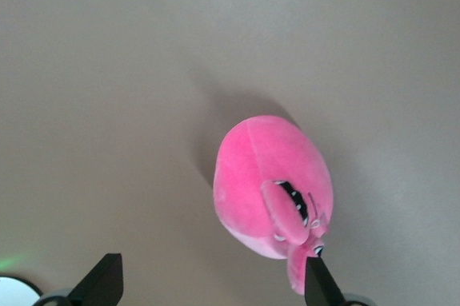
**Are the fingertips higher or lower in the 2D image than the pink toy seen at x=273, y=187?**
lower

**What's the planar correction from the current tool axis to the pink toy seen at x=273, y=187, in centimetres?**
4.7cm to the right / 2.4cm up

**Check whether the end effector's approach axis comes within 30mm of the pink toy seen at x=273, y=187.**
no

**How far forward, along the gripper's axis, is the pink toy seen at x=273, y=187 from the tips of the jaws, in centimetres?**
~12.7cm

